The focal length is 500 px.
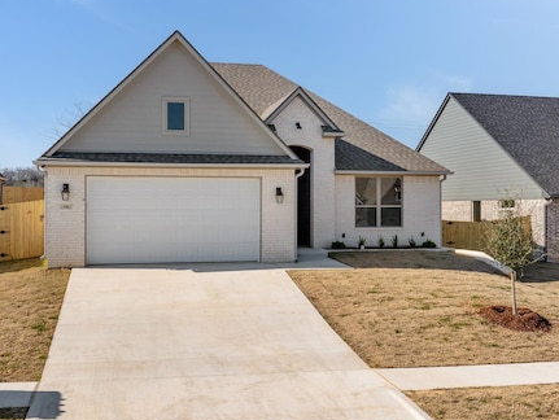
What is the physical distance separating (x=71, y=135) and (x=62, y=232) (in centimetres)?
298

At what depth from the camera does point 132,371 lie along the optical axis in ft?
25.2

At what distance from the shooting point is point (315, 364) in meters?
8.18

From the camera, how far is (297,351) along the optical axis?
28.6ft

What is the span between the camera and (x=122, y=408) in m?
6.38

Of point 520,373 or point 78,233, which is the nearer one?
point 520,373

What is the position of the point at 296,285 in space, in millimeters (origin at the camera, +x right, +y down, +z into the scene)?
(414, 1904, 12625)

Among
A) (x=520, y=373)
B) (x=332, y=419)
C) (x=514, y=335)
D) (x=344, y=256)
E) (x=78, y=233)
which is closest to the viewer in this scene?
(x=332, y=419)

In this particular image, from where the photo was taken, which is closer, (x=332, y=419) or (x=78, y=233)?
(x=332, y=419)

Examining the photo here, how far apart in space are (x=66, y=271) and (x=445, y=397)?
34.7 feet

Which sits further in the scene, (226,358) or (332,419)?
(226,358)

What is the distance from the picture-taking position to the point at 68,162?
14.1 m

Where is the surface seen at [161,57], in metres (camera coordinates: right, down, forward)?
(-3.73, -4.81, 15.32)

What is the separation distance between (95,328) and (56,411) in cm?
339

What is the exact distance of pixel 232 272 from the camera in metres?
13.8

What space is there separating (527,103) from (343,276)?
20667mm

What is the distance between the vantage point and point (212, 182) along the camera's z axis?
601 inches

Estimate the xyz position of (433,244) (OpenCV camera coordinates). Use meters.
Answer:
(6.26, 1.38, 20.52)

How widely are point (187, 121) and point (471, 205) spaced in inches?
678

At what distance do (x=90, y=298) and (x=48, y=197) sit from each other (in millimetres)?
4448

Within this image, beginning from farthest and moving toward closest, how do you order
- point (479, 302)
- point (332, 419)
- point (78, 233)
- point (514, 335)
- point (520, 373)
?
point (78, 233) → point (479, 302) → point (514, 335) → point (520, 373) → point (332, 419)

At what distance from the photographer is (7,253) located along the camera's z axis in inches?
657

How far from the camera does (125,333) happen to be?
932 cm
